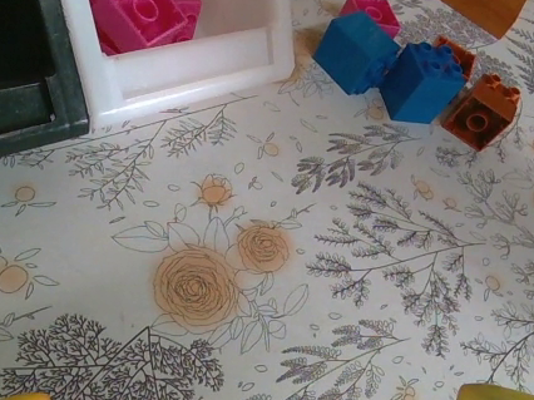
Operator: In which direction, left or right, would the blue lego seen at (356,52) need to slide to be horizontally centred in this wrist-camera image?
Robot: Left.
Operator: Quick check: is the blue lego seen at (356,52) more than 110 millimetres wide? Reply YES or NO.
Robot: NO.
